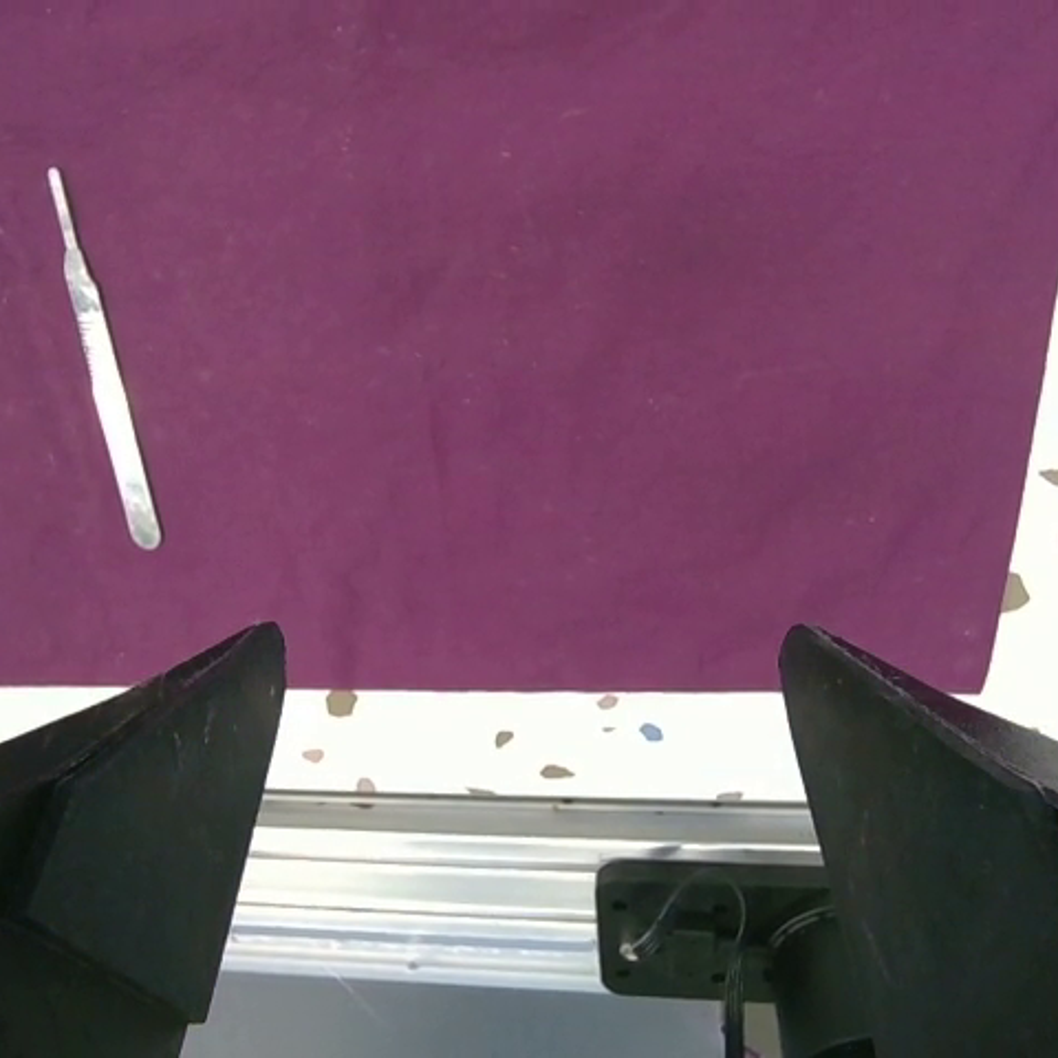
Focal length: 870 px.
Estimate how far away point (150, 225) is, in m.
0.258
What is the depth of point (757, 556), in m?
0.283
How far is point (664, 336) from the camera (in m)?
0.255
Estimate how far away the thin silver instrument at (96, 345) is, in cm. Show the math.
True size ≈ 12.5 cm
Edges: (51, 168), (147, 546)
Apparent size = √((147 − 51)² + (546 − 168)²) = 390 px
Depth = focal length × true size / apparent size = 870 × 12.5 / 390 = 27.9 cm
